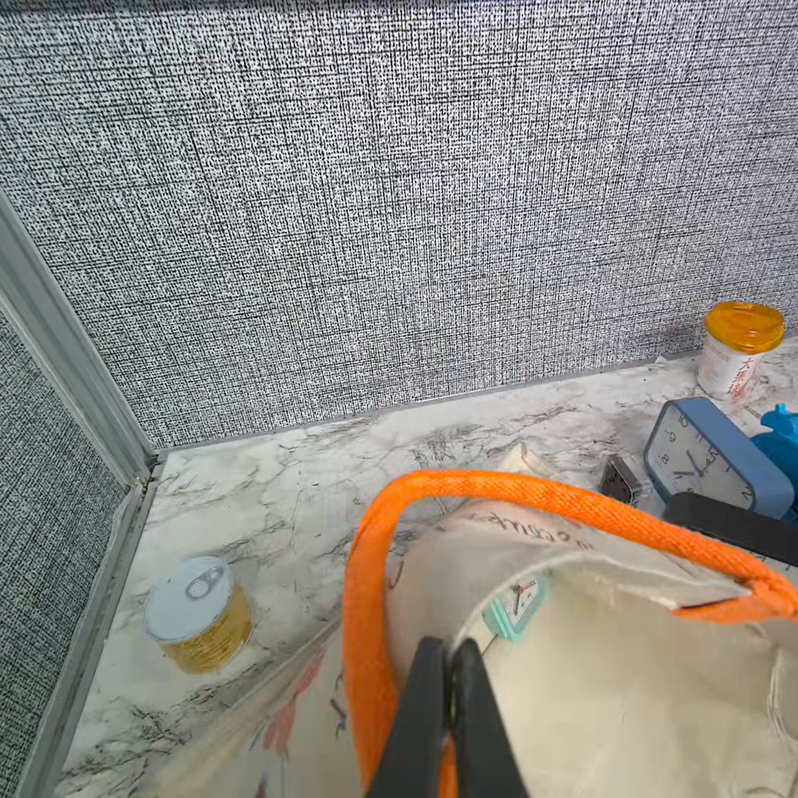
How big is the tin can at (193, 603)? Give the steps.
Real size: about 8.7 cm
Edge pixels: (169, 576), (236, 652)
Size in the image = sqrt((236 - 169)^2 + (652 - 576)^2) = 101 px
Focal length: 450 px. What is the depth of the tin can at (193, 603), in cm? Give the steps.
Depth = focal length * real size / size in the image = 450 * 8.7 / 101 = 38.8 cm
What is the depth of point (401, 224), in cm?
54.7
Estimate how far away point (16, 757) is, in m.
0.394
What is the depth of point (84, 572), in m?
0.508
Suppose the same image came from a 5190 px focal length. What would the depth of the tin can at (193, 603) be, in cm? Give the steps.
Depth = focal length * real size / size in the image = 5190 * 8.7 / 101 = 447.1 cm
